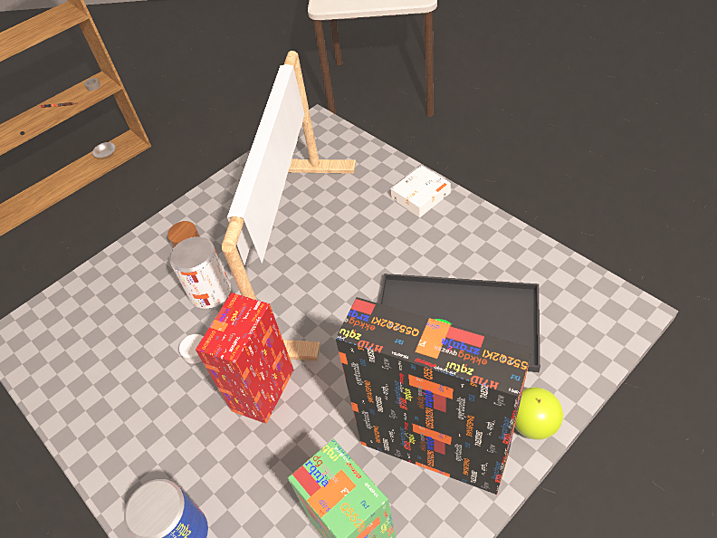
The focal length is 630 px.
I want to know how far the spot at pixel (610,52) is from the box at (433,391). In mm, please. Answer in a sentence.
The segment joining the spot at pixel (610,52) and the box at (433,391) has a length of 2347 millimeters.
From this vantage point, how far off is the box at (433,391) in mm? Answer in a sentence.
The box at (433,391) lies at roughly 676 millimeters from the camera.
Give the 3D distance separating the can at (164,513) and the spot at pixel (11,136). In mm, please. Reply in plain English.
Straight-line distance, the can at (164,513) to the spot at pixel (11,136): 1849 millimeters.
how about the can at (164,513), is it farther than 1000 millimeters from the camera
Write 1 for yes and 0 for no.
0
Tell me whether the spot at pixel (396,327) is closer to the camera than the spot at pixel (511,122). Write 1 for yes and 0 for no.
1
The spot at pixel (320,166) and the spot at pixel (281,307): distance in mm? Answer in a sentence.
Measured in 3D, the distance from the spot at pixel (320,166) to the spot at pixel (281,307) is 335 millimeters.
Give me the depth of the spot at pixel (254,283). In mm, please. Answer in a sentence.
The camera is separated from the spot at pixel (254,283) by 1098 millimeters.
